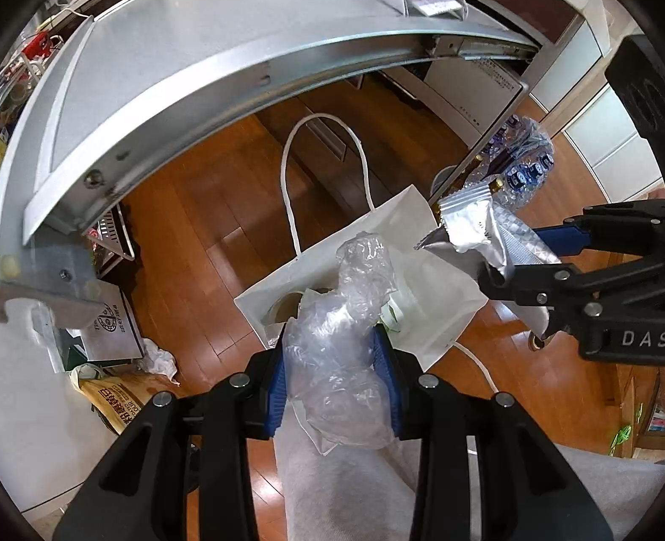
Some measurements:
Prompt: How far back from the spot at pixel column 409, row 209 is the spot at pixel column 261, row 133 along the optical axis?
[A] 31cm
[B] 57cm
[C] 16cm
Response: B

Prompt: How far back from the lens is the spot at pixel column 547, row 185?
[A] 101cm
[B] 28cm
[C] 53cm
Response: A

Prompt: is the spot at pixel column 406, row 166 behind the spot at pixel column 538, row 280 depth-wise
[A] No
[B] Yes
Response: B

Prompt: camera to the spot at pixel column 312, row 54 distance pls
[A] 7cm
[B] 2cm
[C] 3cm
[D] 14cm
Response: A

